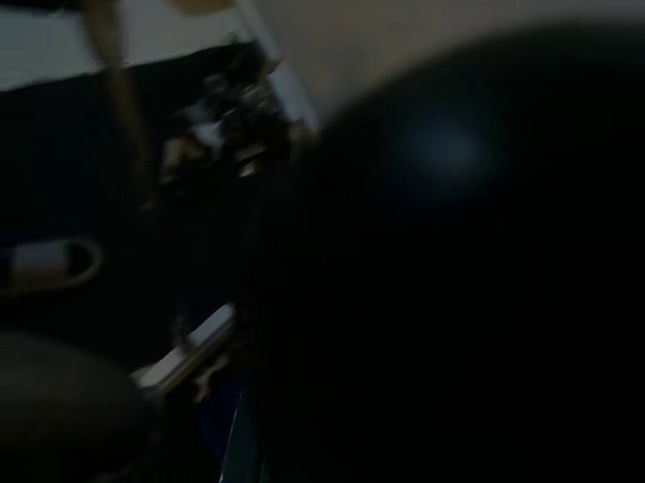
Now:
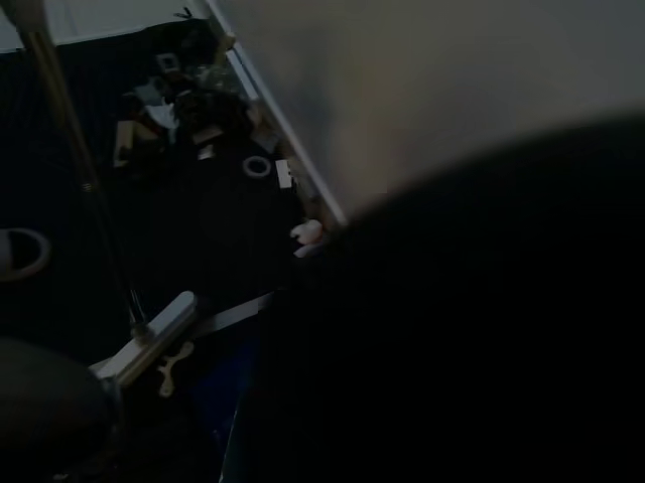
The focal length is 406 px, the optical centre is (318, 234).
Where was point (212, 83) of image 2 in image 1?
[255, 103]
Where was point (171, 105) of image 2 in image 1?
[217, 124]
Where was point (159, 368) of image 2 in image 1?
[196, 379]
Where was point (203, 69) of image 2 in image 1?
[246, 91]
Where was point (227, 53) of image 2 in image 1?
[270, 76]
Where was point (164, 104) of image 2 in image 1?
[211, 123]
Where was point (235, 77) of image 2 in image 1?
[276, 98]
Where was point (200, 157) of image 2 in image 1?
[241, 174]
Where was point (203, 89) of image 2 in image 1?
[246, 108]
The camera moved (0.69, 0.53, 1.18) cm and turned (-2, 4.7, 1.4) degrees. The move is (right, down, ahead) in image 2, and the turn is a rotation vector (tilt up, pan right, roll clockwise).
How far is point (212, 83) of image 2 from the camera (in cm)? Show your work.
In image 1: (255, 103)
Lens distortion: small
Corrected for the turn = (255, 103) rotated by (2, -4.7, -1.4) degrees = (216, 87)
Parallax in x = 216 − 212 = 4 px, too small to triangulate
Depth ≈ 90.8 cm
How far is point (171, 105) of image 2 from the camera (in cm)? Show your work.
In image 1: (217, 124)
Lens distortion: small
Corrected for the turn = (217, 124) rotated by (2, -4.7, -1.4) degrees = (177, 109)
Parallax in x = 177 − 171 = 6 px, too small to triangulate
Depth ≈ 91.5 cm
